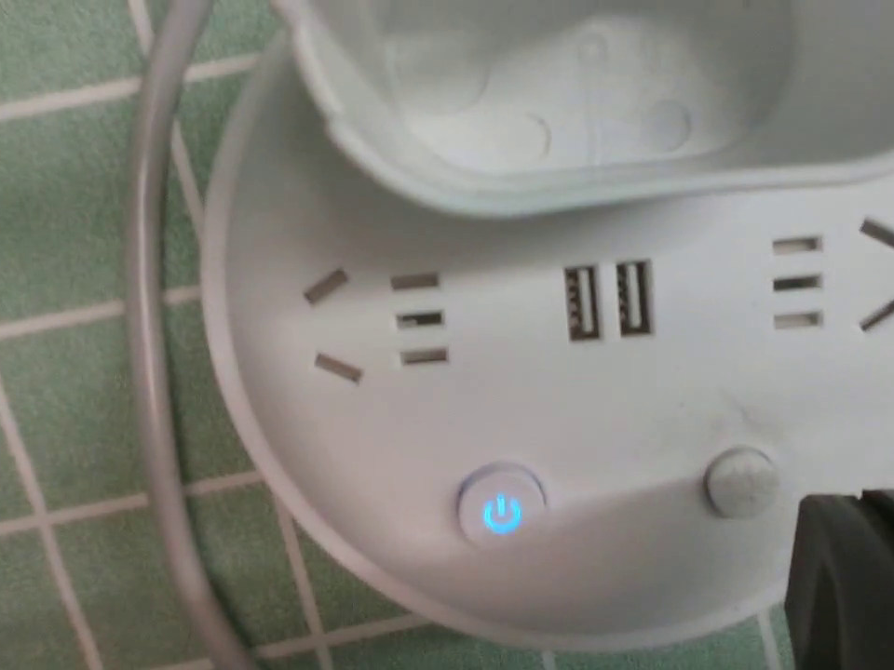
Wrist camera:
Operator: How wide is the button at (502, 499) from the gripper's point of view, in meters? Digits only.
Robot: 0.015
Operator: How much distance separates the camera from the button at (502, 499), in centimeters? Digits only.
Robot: 14.4
